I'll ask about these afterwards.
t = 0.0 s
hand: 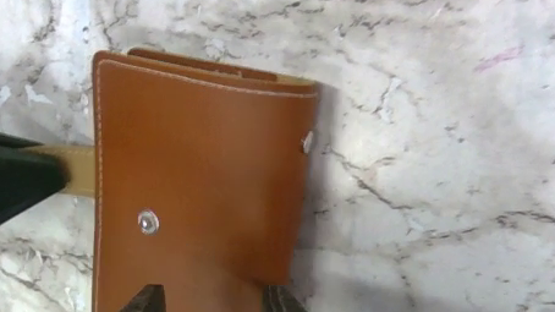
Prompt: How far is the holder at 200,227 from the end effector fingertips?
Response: 2.5 centimeters

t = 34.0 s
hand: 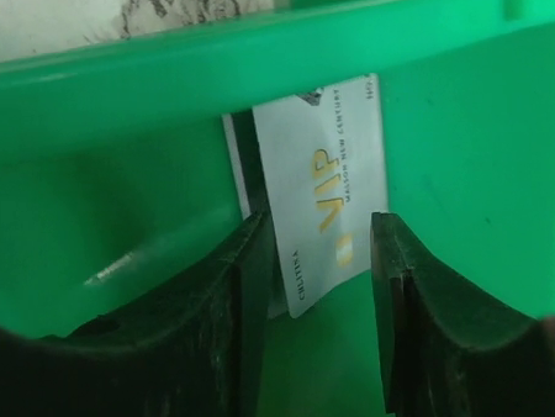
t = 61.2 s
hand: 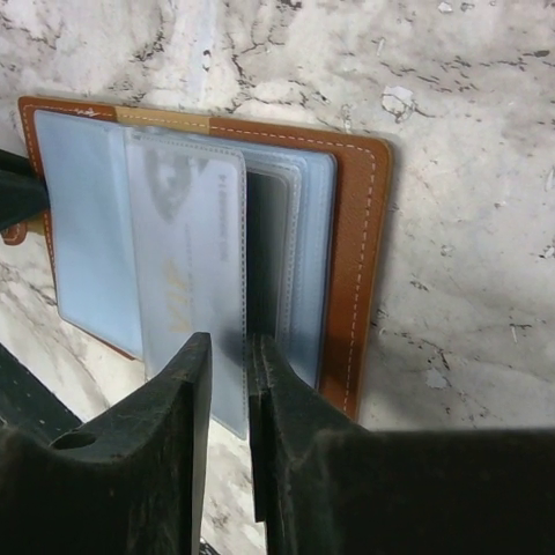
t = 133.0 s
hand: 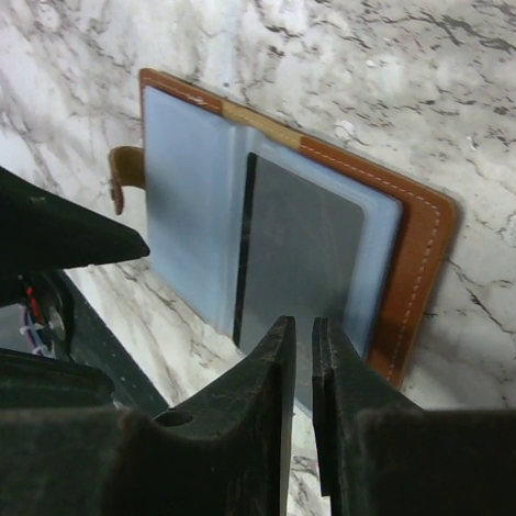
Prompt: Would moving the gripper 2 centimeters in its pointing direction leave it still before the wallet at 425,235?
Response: no

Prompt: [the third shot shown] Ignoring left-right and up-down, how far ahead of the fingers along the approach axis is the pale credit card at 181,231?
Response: 3.6 centimeters

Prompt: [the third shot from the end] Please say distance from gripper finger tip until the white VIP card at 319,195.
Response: 2.6 centimeters

